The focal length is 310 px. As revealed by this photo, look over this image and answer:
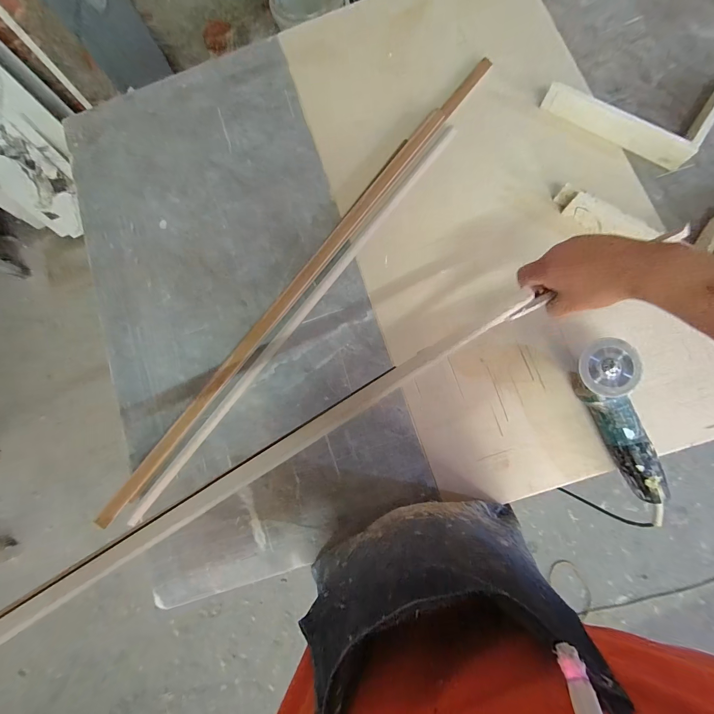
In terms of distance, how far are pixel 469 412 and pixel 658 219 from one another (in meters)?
0.56

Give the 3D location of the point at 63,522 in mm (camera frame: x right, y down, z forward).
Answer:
(-1478, 834, 1563)

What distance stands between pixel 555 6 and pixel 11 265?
2.38 meters

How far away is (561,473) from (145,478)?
32.68 inches

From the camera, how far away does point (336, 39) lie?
0.70m

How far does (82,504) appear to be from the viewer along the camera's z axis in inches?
63.98

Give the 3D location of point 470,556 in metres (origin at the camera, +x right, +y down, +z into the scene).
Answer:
(0.111, 0.195, 0.302)

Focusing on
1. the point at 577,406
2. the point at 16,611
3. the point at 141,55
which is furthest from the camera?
the point at 141,55

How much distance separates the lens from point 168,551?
0.61m

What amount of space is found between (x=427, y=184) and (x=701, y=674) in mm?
753

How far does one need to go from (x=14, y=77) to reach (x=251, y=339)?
158.5cm

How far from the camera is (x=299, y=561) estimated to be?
604 millimetres

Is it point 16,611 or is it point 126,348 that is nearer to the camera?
point 16,611

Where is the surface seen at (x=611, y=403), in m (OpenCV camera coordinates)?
(0.438, 0.079, 0.533)

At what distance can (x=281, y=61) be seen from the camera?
76.5 cm

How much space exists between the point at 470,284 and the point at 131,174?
84.6 cm

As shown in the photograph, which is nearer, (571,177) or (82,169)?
(571,177)

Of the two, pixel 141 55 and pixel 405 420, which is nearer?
pixel 405 420

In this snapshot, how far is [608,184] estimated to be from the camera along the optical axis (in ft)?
2.21

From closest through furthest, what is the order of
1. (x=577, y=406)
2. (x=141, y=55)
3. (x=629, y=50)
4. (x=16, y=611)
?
1. (x=16, y=611)
2. (x=577, y=406)
3. (x=629, y=50)
4. (x=141, y=55)

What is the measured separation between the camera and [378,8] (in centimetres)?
70.0

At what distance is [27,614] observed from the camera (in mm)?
294

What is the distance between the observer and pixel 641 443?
524mm
